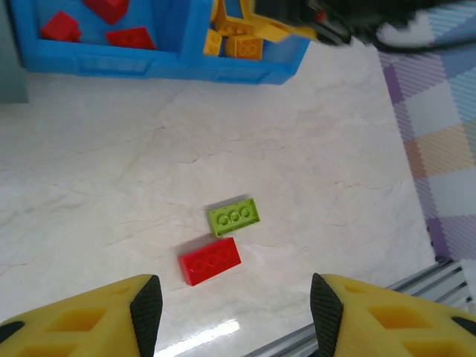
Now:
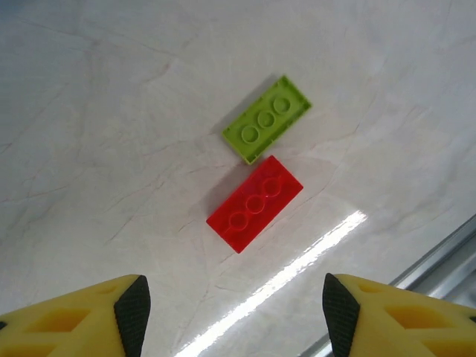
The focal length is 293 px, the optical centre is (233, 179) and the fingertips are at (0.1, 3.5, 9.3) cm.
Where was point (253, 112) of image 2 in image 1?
[230, 209]
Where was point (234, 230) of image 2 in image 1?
[195, 270]
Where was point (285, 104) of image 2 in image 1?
[247, 213]
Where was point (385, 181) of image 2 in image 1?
[278, 281]
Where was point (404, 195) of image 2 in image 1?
[284, 294]
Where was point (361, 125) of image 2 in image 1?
[278, 243]
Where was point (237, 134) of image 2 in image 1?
[217, 217]
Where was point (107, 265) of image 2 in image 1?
[98, 261]
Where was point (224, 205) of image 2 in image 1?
[194, 254]
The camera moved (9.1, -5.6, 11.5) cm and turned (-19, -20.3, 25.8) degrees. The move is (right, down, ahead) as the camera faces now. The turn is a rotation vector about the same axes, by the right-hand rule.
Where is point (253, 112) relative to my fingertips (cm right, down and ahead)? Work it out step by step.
Match in image 1: (230, 209)
Lens distortion: small
Without the rotation = (230, 209) rotated by (19, 20.3, -25.8) degrees = (328, 85)
Shift in x = 328 - 253 = 75 px
Pixels from centre = 328 - 233 = 95 px
Depth = (focal length · move right - pixels from centre · move ahead) / shift = (293 · 9.1 - 95 · 11.5) / 75 = (2666.3 - 1092.5) / 75 = 1573.8 / 75 = 21.0 cm
Right of the camera = (x - centre x) · depth / focal length = (253 - 233) · 21.0 / 293 = 1.4 cm
Down from the camera = (y - centre y) · depth / focal length = (112 - 179) · 21.0 / 293 = -4.8 cm
Offset = (right, down, depth) - fingertips = (1.4, -4.8, 21.0) - (0.1, 3.5, 9.3) = (1.3, -8.3, 11.7) cm
Would the fingertips close on that exact spot? no
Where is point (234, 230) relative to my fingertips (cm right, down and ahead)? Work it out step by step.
Match in image 1: (195, 270)
Lens distortion: small
Without the rotation = (195, 270) rotated by (19, 20.3, -25.8) degrees = (319, 157)
Shift in x = 319 - 234 = 85 px
Pixels from centre = 319 - 233 = 86 px
Depth = (focal length · move right - pixels from centre · move ahead) / shift = (293 · 9.1 - 86 · 11.5) / 85 = (2666.3 - 989) / 85 = 1677.3 / 85 = 19.7 cm
Right of the camera = (x - centre x) · depth / focal length = (234 - 233) · 19.7 / 293 = 0.1 cm
Down from the camera = (y - centre y) · depth / focal length = (230 - 179) · 19.7 / 293 = 3.4 cm
Offset = (right, down, depth) - fingertips = (0.1, 3.4, 19.7) - (0.1, 3.5, 9.3) = (0.0, -0.1, 10.4) cm
Would the fingertips close on that exact spot? no
